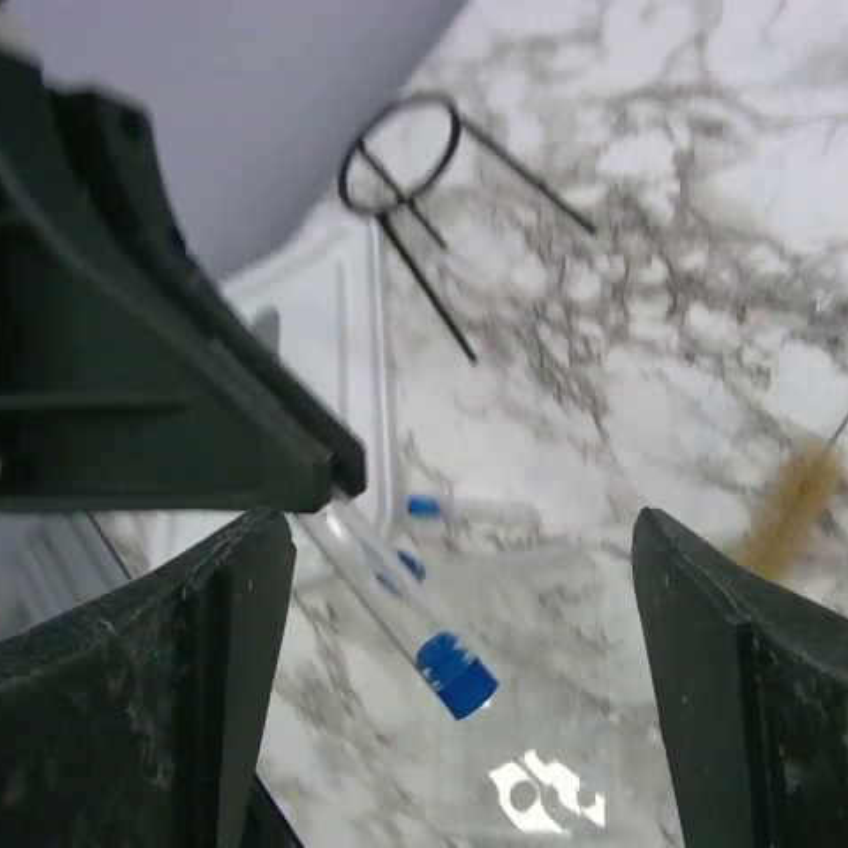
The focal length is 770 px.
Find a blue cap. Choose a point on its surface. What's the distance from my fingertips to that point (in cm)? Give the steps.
Where the fingertips would meet: at (459, 526), depth ≈ 14.9 cm
Blue cap: at (463, 684), depth ≈ 16.5 cm
Ahead = object depth - fingertip depth = 16.5 - 14.9 = 1.6 cm
Right of the fingertips ≈ 0.0 cm
Down from the fingertips ≈ 3.6 cm
Total distance = √(ahead² + right² + down²) = √(1.6² + 0.0² + 3.6²) = 3.9 cm
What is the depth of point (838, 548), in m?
0.345
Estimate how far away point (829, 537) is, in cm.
34.9
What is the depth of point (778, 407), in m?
0.385
